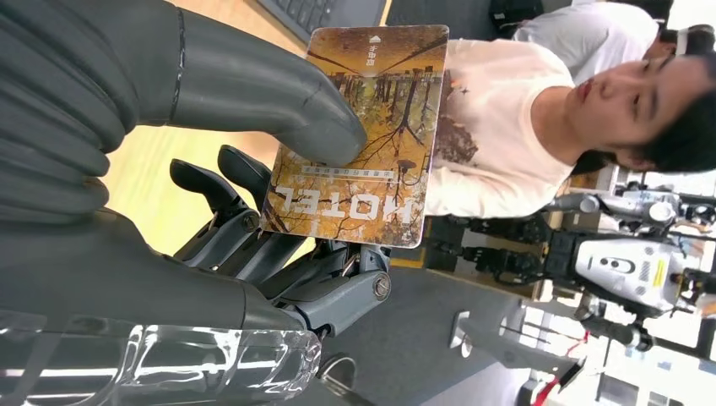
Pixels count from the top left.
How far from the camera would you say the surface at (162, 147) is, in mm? About 407 millimeters from the camera.
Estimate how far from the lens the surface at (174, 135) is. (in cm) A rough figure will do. The surface at (174, 135) sits about 41 centimeters away.
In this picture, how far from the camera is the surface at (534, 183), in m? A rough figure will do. Looks like 0.69 meters.
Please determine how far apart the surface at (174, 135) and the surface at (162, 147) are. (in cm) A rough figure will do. The distance is about 2 centimeters.
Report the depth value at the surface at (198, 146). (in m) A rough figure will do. About 0.44 meters.
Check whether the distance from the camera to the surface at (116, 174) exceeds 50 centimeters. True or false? false
